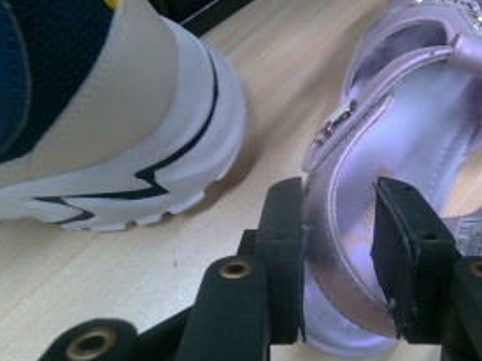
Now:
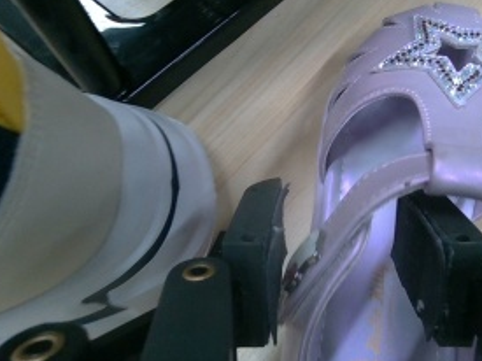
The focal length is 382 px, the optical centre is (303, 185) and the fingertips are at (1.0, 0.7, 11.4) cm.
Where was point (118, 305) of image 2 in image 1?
[161, 186]
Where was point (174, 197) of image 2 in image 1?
[214, 100]
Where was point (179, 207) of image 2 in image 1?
[217, 110]
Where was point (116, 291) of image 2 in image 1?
[161, 172]
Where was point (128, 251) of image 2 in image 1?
[175, 137]
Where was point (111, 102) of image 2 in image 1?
[169, 21]
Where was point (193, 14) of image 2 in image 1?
out of view
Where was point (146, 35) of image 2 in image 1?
out of view
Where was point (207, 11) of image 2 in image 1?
out of view
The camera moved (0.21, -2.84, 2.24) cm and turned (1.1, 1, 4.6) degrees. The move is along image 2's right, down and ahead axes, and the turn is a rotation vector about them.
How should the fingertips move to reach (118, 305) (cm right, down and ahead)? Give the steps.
In image 1: (161, 186)
Lens distortion: small
Without the rotation = (161, 186) rotated by (-1.1, -1, -4.6) degrees = (154, 205)
Parallax in y = 205 − 305 = -100 px
Pixels from centre = 205 − 185 = 20 px
Depth = (focal length × move down − pixels from centre × move ahead) ÷ parallax = (382 × (-2.84) − 20 × 2.24) ÷ (-100) = (-1084.88 − 44.8) ÷ (-100) = -1129.68 ÷ (-100) = 11.3 cm
Right of the camera = (x − centre x) × depth ÷ focal length = (118 − 303) × 11.3 ÷ 382 = -5.5 cm
Down from the camera = (y − centre y) × depth ÷ focal length = (305 − 185) × 11.3 ÷ 382 = 3.5 cm
Offset = (right, down, depth) − fingertips = (-5.5, 3.5, 11.3) − (1.0, 0.7, 11.4) = (-6.5, 2.8, -0.1) cm
Is that point where the fingertips would close? no
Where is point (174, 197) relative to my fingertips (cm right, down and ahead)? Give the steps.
In image 1: (214, 100)
Lens distortion: small
Without the rotation = (214, 100) rotated by (-1.1, -1, -4.6) degrees = (201, 115)
Parallax in y = 115 − 197 = -82 px
Pixels from centre = 115 − 185 = -70 px
Depth = (focal length × move down − pixels from centre × move ahead) ÷ parallax = (382 × (-2.84) − (-70) × 2.24) ÷ (-82) = (-1084.88 − (-156.8)) ÷ (-82) = -928.08 ÷ (-82) = 11.3 cm
Right of the camera = (x − centre x) × depth ÷ focal length = (174 − 303) × 11.3 ÷ 382 = -3.8 cm
Down from the camera = (y − centre y) × depth ÷ focal length = (197 − 185) × 11.3 ÷ 382 = 0.4 cm
Offset = (right, down, depth) − fingertips = (-3.8, 0.4, 11.3) − (1.0, 0.7, 11.4) = (-4.8, -0.3, -0.1) cm
Is that point where the fingertips would close? maybe
